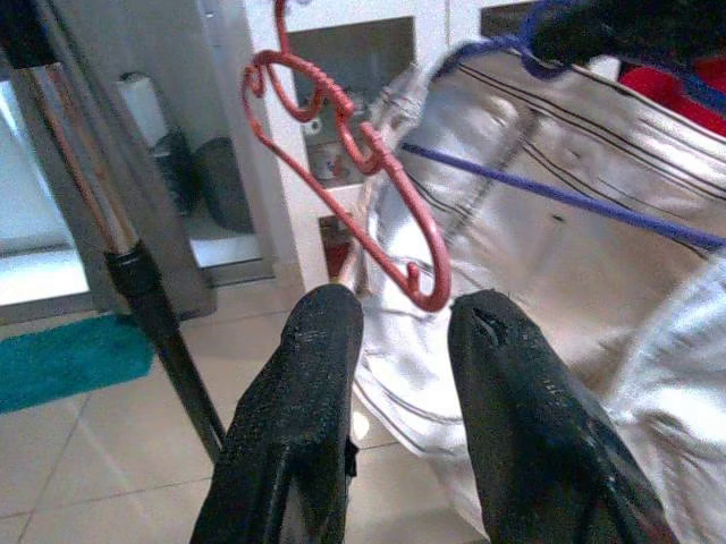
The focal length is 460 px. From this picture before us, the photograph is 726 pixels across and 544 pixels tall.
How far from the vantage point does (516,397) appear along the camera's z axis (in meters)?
0.069

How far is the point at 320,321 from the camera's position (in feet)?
0.255

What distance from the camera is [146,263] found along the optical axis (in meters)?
0.342

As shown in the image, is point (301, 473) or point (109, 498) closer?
point (301, 473)

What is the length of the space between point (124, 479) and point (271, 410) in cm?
106.9

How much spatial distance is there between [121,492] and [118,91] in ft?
2.691

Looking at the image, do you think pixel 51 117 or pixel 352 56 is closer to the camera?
pixel 51 117

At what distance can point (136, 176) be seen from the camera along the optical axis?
1034mm

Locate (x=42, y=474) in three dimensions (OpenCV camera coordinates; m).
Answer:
(-0.674, 0.421, 0.953)

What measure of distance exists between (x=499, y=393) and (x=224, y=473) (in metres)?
0.043

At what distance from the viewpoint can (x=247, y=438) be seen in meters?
0.060

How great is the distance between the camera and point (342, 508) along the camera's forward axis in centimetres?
8.3

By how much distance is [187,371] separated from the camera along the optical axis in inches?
15.71

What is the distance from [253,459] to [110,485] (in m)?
1.079

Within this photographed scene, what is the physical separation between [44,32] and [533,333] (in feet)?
0.995

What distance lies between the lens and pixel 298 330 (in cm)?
7.5

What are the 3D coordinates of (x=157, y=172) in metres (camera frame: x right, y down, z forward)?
(-0.482, -0.227, 1.055)

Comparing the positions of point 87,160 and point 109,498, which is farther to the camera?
point 109,498

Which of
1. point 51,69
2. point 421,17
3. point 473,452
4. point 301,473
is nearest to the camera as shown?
point 301,473

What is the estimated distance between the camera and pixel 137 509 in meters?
0.885

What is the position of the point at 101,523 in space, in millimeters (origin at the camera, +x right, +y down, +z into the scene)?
(-506, 479, 873)

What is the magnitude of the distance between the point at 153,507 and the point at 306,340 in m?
1.010

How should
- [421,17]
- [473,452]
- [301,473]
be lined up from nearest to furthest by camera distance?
[301,473]
[473,452]
[421,17]
